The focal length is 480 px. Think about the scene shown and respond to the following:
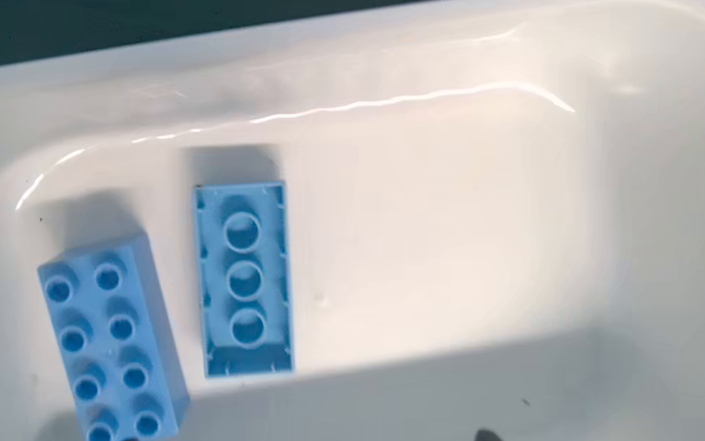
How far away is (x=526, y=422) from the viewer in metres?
0.202

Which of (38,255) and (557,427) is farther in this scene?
(557,427)

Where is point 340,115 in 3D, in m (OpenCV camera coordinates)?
(-0.005, -0.035, 0.171)

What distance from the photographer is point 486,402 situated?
7.89 inches

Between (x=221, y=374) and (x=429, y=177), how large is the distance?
0.329 feet

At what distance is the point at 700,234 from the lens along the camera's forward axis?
0.493 feet

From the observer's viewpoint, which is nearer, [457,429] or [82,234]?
[82,234]

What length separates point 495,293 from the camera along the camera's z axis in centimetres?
19.4

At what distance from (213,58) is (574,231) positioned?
0.148 meters

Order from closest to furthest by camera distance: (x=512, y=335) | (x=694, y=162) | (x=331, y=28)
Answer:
(x=331, y=28) → (x=694, y=162) → (x=512, y=335)

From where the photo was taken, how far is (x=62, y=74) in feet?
0.351

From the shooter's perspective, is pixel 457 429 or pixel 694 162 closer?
pixel 694 162

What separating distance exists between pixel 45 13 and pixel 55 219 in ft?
0.223

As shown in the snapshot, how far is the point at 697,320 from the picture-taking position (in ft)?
0.513

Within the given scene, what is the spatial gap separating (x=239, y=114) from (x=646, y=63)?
0.125 meters

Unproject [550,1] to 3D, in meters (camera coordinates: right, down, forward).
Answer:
(0.047, -0.049, 0.117)

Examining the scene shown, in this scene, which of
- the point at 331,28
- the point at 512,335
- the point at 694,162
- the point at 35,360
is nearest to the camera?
the point at 331,28

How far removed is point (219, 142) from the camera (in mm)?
166

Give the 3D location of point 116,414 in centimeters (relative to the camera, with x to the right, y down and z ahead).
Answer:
(-8.1, 6.1, 16.0)

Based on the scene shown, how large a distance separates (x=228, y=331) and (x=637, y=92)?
152mm

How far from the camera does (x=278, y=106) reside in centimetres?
16.7

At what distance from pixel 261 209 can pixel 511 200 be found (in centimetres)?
9.4

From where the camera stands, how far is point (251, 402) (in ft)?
0.613
